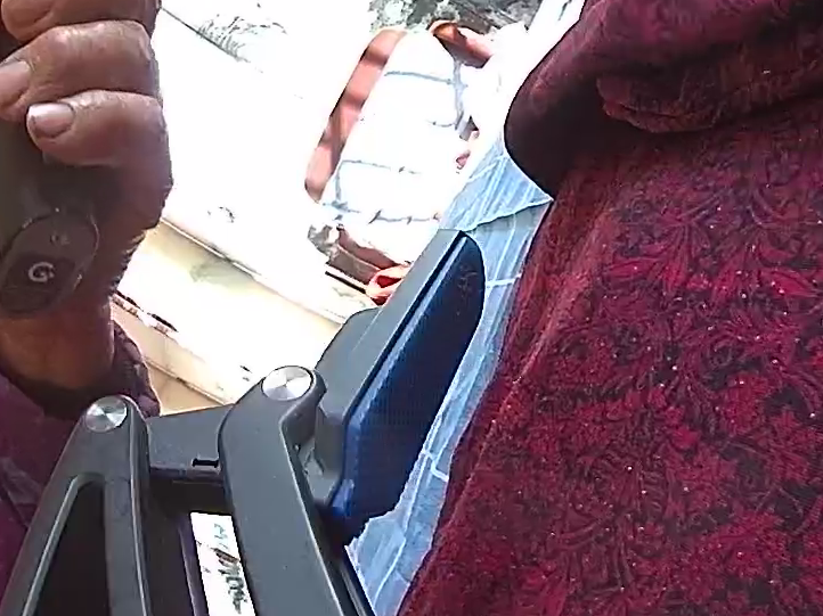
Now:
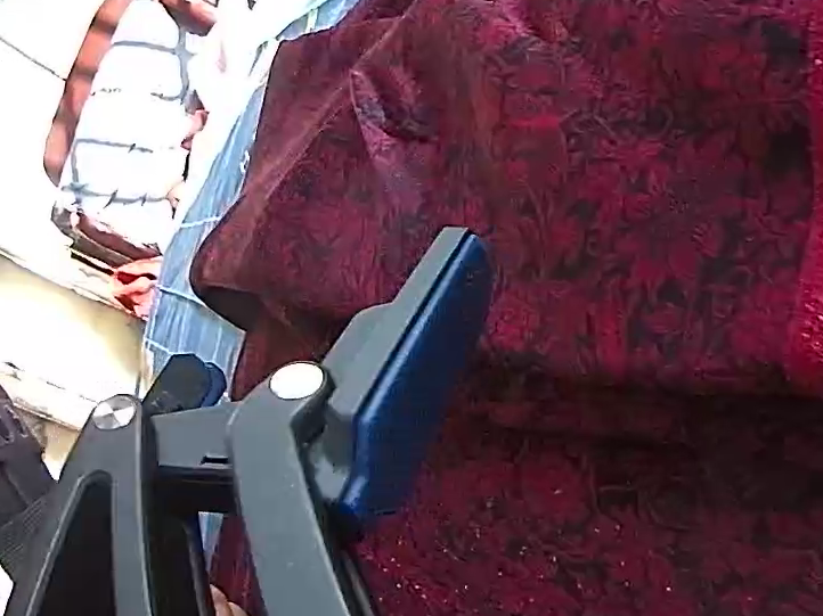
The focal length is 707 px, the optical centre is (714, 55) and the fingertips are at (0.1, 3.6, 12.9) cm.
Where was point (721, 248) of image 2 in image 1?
out of view
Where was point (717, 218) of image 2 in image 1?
out of view
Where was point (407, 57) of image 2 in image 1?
out of view
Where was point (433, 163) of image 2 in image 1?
out of view
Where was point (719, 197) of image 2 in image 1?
out of view
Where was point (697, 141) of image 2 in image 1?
out of view
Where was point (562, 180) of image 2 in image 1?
out of view
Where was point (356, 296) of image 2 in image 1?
[735, 3]
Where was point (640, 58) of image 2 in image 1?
out of view
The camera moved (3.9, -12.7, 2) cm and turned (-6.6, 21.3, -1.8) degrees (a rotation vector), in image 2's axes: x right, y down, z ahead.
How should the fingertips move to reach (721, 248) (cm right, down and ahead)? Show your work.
Same point in image 1: out of view, so can't triangulate
Estimated depth ≈ 12.9 cm
Right of the camera = (x - centre x) × depth / focal length = (721 - 714) × 12.9 / 707 = 0.1 cm
Down from the camera = (y - centre y) × depth / focal length = (248 - 55) × 12.9 / 707 = 3.5 cm
From the fingertips = (right, down, depth) - fingertips = (0.1, 3.5, 12.9) - (0.1, 3.6, 12.9) = (0.0, -0.1, 0.0) cm
Is that point where the fingertips would close? yes
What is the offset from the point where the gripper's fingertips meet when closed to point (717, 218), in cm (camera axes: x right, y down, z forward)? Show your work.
Same point in image 1: out of view, so can't triangulate
Estimated depth ≈ 13.3 cm
Right of the camera = (x - centre x) × depth / focal length = (717 - 714) × 13.3 / 707 = 0.1 cm
Down from the camera = (y - centre y) × depth / focal length = (218 - 55) × 13.3 / 707 = 3.1 cm
From the fingertips = (right, down, depth) - fingertips = (0.1, 3.1, 13.3) - (0.1, 3.6, 12.9) = (0.0, -0.5, 0.4) cm
Is that point where the fingertips would close? yes
